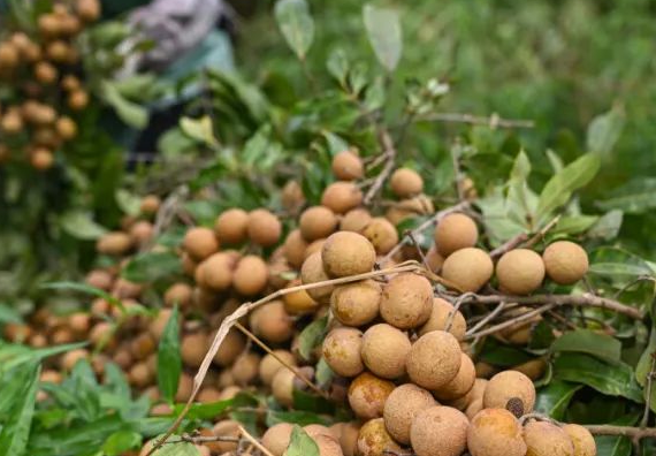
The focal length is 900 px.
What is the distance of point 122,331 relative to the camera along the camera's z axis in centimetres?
109

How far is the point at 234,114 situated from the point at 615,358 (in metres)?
0.80

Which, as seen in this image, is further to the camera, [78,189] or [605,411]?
[78,189]

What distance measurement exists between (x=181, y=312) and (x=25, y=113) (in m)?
0.57

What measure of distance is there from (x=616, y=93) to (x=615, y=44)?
71 cm

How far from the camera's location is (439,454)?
59 cm

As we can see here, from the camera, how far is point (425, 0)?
164 inches

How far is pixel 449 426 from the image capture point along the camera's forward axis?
60 centimetres

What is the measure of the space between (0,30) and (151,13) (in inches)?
14.3

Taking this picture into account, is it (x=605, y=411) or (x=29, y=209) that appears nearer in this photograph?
(x=605, y=411)

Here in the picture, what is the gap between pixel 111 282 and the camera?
1.18m

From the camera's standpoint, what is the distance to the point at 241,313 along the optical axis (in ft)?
2.09

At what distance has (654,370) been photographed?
2.36 feet

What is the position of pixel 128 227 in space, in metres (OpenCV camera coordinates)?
(-0.29, 0.00, 1.27)

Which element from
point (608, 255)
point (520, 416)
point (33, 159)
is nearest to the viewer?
point (520, 416)

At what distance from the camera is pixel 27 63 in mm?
1404

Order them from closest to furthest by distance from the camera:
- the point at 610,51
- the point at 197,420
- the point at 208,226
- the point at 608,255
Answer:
the point at 197,420 → the point at 608,255 → the point at 208,226 → the point at 610,51

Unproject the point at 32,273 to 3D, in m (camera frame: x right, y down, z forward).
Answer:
(-0.48, 0.07, 1.45)

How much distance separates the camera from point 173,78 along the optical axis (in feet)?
6.40

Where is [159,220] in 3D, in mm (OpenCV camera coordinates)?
(-227, -10, 1202)

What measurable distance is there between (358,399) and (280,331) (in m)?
0.16

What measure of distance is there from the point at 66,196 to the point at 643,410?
3.39 ft

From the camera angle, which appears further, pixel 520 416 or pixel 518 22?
pixel 518 22
